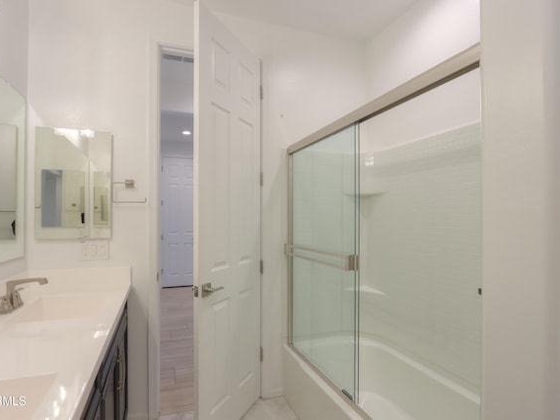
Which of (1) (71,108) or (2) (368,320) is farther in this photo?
(2) (368,320)

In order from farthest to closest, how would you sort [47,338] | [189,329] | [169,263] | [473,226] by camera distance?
[169,263], [189,329], [473,226], [47,338]

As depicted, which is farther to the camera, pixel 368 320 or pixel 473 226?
pixel 368 320

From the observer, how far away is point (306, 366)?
188 cm

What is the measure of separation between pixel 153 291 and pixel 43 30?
1728 millimetres

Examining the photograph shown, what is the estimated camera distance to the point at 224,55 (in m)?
1.71

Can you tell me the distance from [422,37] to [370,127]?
0.68 m

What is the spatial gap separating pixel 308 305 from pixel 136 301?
1143 mm

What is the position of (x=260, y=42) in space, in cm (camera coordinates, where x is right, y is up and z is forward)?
(-15, 126, 219)

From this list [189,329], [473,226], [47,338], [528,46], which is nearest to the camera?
[528,46]

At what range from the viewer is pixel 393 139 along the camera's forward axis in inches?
87.4

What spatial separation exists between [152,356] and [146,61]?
1.93m

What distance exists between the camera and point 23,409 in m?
0.69

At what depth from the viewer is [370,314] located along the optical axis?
7.19 feet

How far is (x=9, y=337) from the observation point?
1006 millimetres

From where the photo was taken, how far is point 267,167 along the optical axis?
218 cm

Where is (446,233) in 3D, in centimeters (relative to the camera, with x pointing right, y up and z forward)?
(101, -14, 181)

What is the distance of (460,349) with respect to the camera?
166cm

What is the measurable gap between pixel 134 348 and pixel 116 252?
2.05 ft

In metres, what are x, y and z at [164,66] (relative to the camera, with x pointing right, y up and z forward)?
(-1.24, 1.53, 3.07)

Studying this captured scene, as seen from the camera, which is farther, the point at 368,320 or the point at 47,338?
the point at 368,320

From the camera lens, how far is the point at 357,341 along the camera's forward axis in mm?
1634

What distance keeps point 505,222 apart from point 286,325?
1978 millimetres
